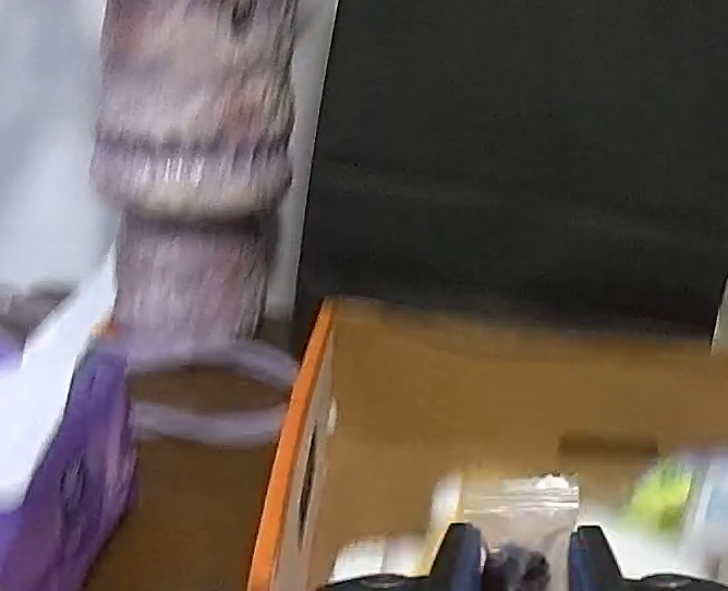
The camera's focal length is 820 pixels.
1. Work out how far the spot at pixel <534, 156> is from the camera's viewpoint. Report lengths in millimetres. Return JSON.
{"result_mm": 463}
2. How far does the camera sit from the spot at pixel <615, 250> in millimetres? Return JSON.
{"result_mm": 468}
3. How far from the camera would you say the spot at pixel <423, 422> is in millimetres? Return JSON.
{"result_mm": 448}
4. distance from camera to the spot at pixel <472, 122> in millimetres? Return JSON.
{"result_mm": 463}
